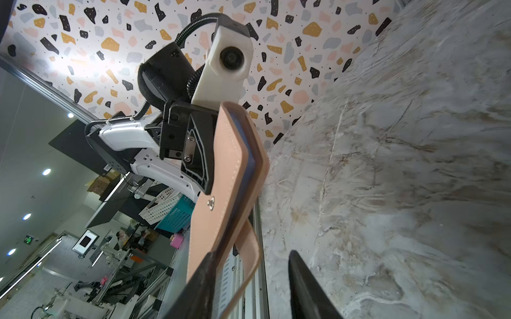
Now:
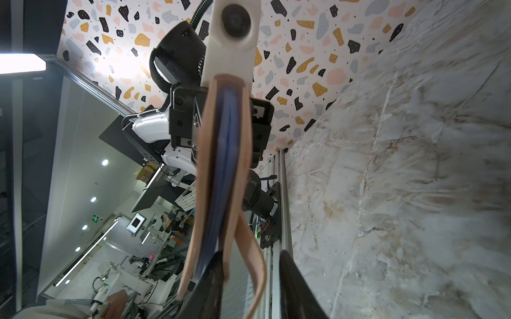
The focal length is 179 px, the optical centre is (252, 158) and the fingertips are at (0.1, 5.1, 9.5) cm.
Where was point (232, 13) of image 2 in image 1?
[229, 52]
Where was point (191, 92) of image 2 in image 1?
[187, 109]
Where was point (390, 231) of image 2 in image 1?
[342, 229]
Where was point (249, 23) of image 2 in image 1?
[242, 60]
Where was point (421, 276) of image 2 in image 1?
[364, 262]
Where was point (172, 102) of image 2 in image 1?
[166, 117]
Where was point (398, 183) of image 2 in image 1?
[348, 189]
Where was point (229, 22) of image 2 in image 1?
[226, 58]
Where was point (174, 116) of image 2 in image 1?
[166, 130]
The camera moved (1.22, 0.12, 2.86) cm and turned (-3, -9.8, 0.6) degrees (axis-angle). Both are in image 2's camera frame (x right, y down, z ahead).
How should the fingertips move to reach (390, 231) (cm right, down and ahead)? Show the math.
In image 1: (342, 229)
Lens distortion: small
With the camera's turn undone = (342, 229) rotated by (3, 9.8, -0.6) degrees = (383, 224)
Disparity in x = 383 - 390 = -7 px, too small to triangulate
Depth by eye: about 22.7 cm
Right of the camera: about 17.6 cm
Down from the camera: about 8.7 cm
Offset = (right, down, depth) - fingertips = (17.6, 8.7, 22.7) - (0.1, 5.1, 9.5) = (17.5, 3.6, 13.2) cm
Would the fingertips close on that exact spot? no
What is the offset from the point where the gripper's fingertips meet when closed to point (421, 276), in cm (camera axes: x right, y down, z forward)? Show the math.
In image 1: (364, 262)
Lens distortion: small
With the camera's turn undone = (364, 262) rotated by (3, 9.8, -0.6) degrees = (409, 261)
Disparity in y = 261 - 276 = -15 px
Pixels from centre = 261 - 158 = 103 px
Depth = (focal length * move down - pixels from centre * move ahead) / disparity = (179 * 0.12 - 103 * 2.86) / (-15) = (21.48 - 294.58) / (-15) = -273.1 / (-15) = 18.2 cm
Right of the camera: about 17.3 cm
Down from the camera: about 11.2 cm
Offset = (right, down, depth) - fingertips = (17.3, 11.2, 18.2) - (0.1, 5.1, 9.5) = (17.2, 6.1, 8.7) cm
Would the fingertips close on that exact spot? no
